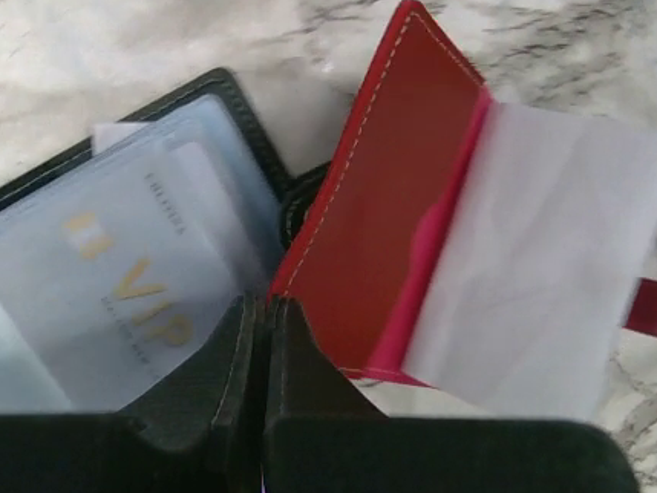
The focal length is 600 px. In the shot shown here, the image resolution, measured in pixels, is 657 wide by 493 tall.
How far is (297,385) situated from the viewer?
89mm

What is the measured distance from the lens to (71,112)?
16.1cm

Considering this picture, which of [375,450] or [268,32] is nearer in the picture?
[375,450]

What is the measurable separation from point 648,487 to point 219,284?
23.2cm

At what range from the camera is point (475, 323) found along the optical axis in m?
0.19

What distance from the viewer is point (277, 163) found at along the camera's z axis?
0.18m

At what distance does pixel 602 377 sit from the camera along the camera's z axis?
0.17 metres

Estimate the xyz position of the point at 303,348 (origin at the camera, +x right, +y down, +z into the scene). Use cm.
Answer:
(-0.4, 1.8, 10.7)

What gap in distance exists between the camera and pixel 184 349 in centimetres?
16.6

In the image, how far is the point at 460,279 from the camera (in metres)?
0.20

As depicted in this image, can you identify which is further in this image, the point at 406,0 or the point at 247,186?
the point at 247,186

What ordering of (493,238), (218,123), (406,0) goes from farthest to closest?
(493,238)
(218,123)
(406,0)

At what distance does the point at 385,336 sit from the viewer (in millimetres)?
193

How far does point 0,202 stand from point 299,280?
0.272ft

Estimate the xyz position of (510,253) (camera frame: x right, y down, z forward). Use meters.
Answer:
(0.056, 0.002, 0.190)

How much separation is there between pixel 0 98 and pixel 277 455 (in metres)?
0.15

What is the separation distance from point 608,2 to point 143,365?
0.22m

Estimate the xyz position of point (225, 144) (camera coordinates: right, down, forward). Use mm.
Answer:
(-29, -29, 167)

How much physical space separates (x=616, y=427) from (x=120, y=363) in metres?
0.22

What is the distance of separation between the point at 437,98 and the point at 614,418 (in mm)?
178

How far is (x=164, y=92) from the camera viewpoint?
0.560 ft

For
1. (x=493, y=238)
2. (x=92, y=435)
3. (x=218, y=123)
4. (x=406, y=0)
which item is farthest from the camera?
(x=493, y=238)
